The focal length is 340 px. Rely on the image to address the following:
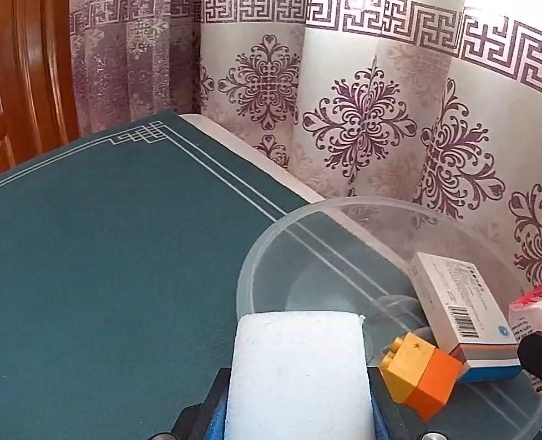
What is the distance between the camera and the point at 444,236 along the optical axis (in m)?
0.27

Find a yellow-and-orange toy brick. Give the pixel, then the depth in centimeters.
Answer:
(422, 375), 15.2 centimeters

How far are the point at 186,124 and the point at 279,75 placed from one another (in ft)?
0.49

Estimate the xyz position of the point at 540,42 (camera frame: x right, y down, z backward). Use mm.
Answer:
(187, -145, -168)

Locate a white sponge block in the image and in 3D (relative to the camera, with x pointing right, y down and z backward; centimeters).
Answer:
[298,397], at (0.7, 5.0, -8.7)

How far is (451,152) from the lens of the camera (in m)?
0.25

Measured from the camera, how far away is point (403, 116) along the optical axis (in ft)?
1.14

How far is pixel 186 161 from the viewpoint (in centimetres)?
38.8

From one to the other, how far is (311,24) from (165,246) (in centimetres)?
23.5

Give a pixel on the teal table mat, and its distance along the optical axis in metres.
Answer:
(78,258), 0.255 metres

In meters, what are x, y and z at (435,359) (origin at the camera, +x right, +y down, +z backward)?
(0.090, 0.074, -0.160)

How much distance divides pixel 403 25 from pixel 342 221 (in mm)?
218

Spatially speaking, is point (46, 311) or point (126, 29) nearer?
point (46, 311)

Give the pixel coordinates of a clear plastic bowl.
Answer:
(278, 242)

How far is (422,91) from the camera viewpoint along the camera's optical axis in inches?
12.54

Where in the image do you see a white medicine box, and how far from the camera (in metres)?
(464, 308), 0.195 metres

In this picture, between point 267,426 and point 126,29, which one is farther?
point 126,29

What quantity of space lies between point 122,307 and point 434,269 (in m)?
0.22

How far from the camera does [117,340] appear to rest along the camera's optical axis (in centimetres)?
19.7

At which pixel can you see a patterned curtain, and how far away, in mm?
[466, 120], 235 mm

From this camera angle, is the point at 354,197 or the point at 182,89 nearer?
the point at 354,197

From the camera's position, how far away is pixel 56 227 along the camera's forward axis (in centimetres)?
28.6

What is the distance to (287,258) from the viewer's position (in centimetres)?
24.3
